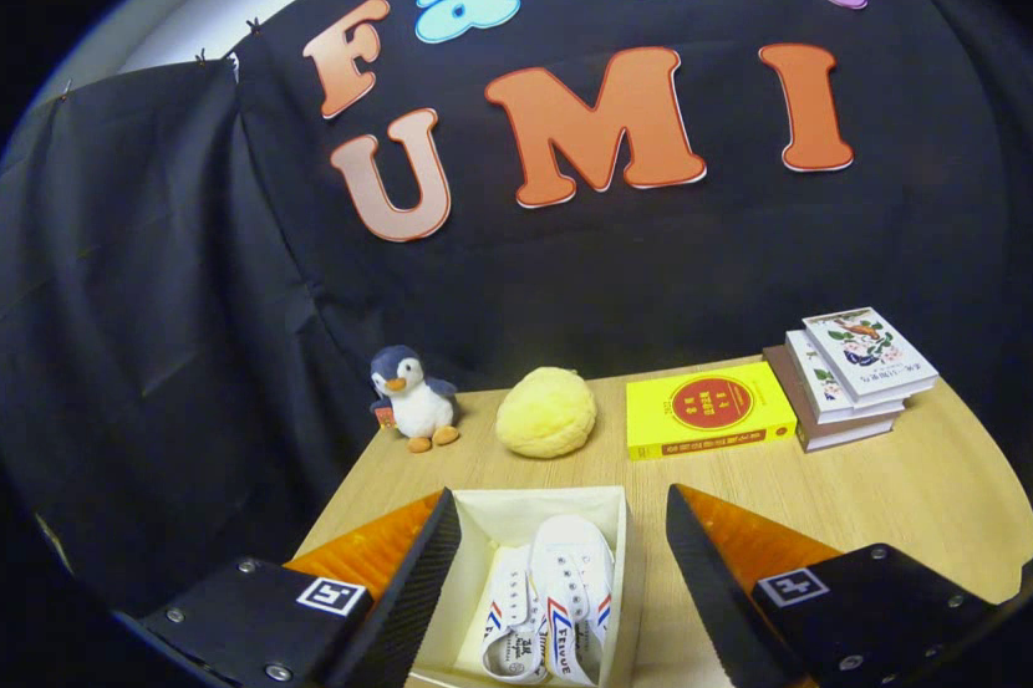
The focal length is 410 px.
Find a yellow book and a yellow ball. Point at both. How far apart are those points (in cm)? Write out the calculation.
Yellow book: at (706, 413), depth ~ 57.7 cm
Yellow ball: at (546, 411), depth ~ 60.0 cm
Offset across the image ~ 24.0 cm
Depth offset = 60.0 - 57.7 = 2.3 cm
Total distance = sqrt(offset across the image**2 + depth offset**2) = sqrt(24.0**2 + 2.3**2) = 24.1 cm
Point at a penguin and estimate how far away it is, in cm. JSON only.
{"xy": [413, 398], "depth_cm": 70.0}
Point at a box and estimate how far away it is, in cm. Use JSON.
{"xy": [625, 600], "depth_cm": 26.0}
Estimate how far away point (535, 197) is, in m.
0.74
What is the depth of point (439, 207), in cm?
78.3
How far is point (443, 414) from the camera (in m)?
0.73
